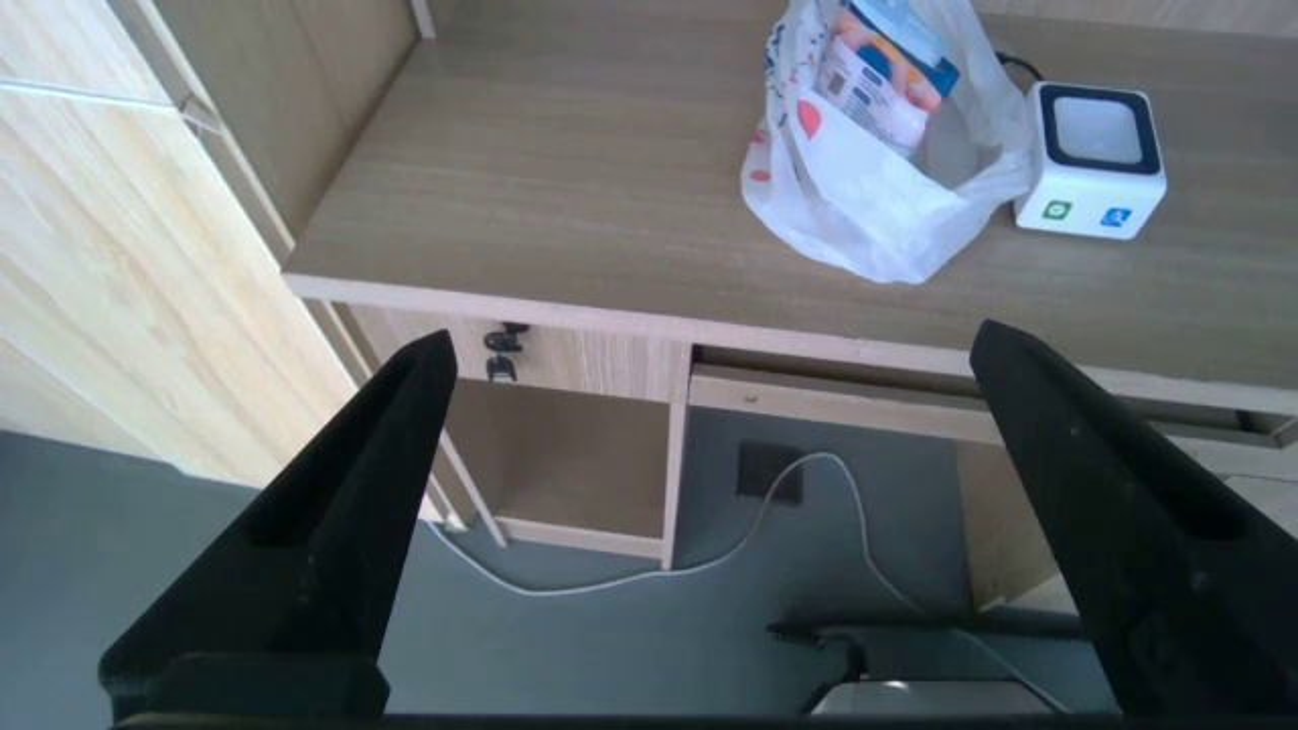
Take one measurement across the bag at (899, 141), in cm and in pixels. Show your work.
Real span: about 21.1 cm
Edges: (751, 141), (1031, 141)
Apparent span = 1031 - 751 = 280 px
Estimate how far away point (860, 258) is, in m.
0.476
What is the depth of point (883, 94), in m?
0.481
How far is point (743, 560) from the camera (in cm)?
109.7
